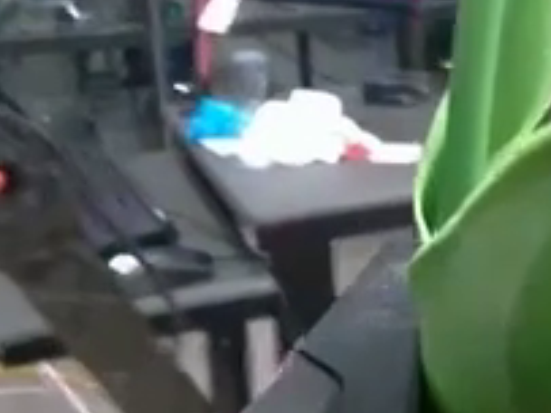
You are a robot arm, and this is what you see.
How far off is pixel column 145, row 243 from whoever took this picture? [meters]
Its depth is about 1.057 meters.
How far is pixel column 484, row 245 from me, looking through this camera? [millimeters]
I'd say 64 millimeters.
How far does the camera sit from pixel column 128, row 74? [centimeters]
354.6 centimeters, roughly.
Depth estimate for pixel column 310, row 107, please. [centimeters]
Looks like 118.4 centimeters.
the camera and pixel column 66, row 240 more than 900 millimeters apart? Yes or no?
no
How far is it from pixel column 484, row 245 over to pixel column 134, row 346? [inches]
Roughly 16.6 inches in a straight line.
